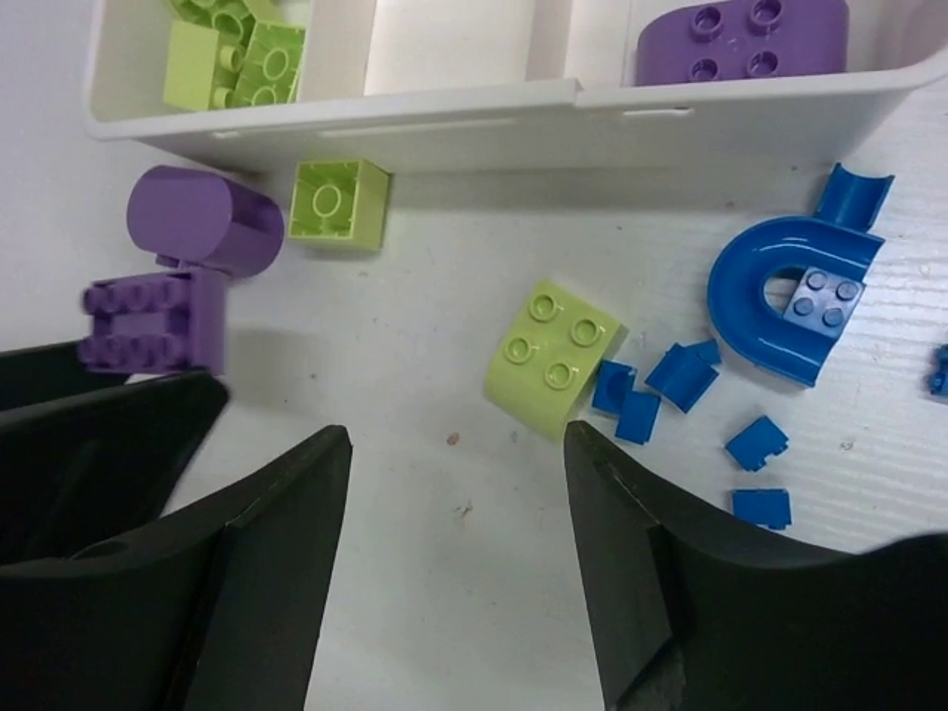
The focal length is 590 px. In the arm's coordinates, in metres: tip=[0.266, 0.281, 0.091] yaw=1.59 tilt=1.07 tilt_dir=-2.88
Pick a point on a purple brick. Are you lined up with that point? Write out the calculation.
Purple brick: pixel (738, 37)
Going straight down, the gripper lands at: (535, 437)
Gap right in the image ≈ 0.074 m
Gap up in the image ≈ 0.116 m
Image right, in the arm's axes = (cos(yaw), sin(yaw)) = (cos(1.59), sin(1.59)) = (-0.019, 1.000)
Image up, in the arm's axes = (-sin(yaw), cos(yaw)) = (-1.000, -0.019)
Move = gap right * image right + gap up * image up = 0.074 * (-0.019, 1.000) + 0.116 * (-1.000, -0.019) = (-0.117, 0.072) m
Target = tip + move = (0.266, 0.281) + (-0.117, 0.072) = (0.149, 0.353) m
Distance to move = sqrt((-0.117)^2 + 0.072^2) = 0.137 m
Lined up (within 0.02 m)? 0.137 >= 0.02, so no
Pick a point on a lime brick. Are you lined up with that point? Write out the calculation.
Lime brick: pixel (544, 363)
Going straight down, the gripper lands at: (535, 437)
Gap right in the image ≈ 0.008 m
Gap up in the image ≈ 0.024 m
Image right, in the arm's axes = (cos(yaw), sin(yaw)) = (cos(1.59), sin(1.59)) = (-0.019, 1.000)
Image up, in the arm's axes = (-sin(yaw), cos(yaw)) = (-1.000, -0.019)
Move = gap right * image right + gap up * image up = 0.008 * (-0.019, 1.000) + 0.024 * (-1.000, -0.019) = (-0.024, 0.008) m
Target = tip + move = (0.266, 0.281) + (-0.024, 0.008) = (0.242, 0.289) m
Distance to move = sqrt((-0.024)^2 + 0.008^2) = 0.025 m
Lined up (within 0.02 m)? 0.025 >= 0.02, so no
